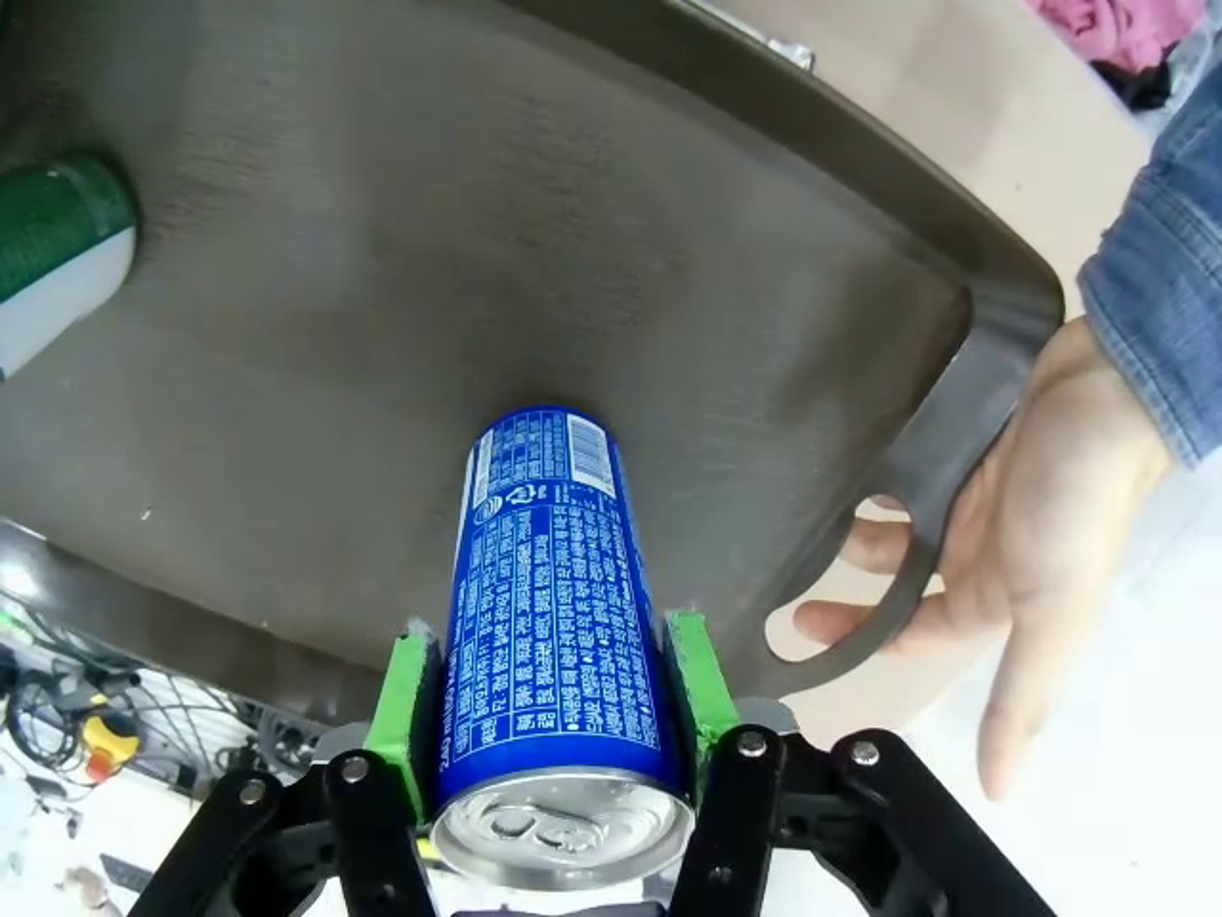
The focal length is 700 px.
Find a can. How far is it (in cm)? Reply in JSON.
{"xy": [562, 765], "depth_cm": 10.2}
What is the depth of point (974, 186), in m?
0.346
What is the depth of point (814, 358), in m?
0.220
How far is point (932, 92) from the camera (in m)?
0.316
